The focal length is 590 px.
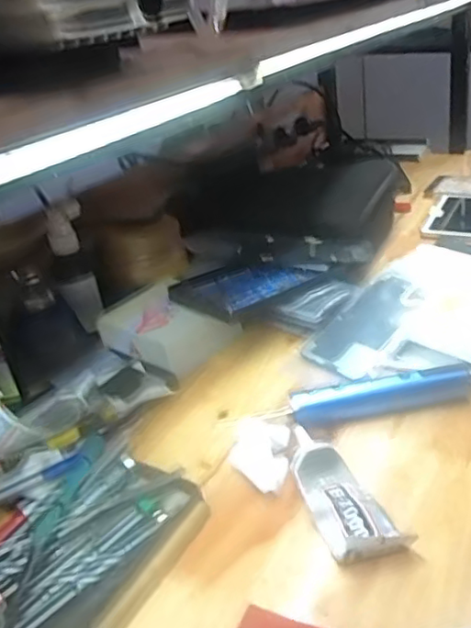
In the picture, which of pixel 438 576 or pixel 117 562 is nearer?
pixel 438 576

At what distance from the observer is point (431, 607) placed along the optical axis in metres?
0.34

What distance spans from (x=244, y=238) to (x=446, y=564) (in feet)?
1.45

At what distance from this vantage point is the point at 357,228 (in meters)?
0.70

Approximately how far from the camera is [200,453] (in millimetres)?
497

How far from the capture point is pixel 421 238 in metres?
0.77

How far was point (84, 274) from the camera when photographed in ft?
2.06

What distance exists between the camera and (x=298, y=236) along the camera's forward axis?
0.70 m

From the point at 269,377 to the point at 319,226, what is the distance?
230 millimetres

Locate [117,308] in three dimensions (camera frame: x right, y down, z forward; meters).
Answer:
(-0.114, -0.008, 0.621)

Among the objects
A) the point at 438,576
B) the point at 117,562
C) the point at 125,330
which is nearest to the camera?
the point at 438,576

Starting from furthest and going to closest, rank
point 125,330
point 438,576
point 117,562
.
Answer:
point 125,330, point 117,562, point 438,576

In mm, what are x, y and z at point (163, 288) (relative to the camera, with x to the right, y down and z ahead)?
(-71, -29, 638)

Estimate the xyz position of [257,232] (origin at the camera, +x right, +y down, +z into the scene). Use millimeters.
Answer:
(30, -101, 720)

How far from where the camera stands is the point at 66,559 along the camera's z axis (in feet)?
1.33

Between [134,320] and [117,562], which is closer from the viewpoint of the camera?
[117,562]

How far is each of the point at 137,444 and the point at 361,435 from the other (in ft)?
0.61

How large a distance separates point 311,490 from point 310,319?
0.672 ft

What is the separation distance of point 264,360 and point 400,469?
19.3 centimetres

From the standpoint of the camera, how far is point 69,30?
0.784 ft

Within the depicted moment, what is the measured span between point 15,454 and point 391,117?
1695 mm

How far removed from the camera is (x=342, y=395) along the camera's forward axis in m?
0.49
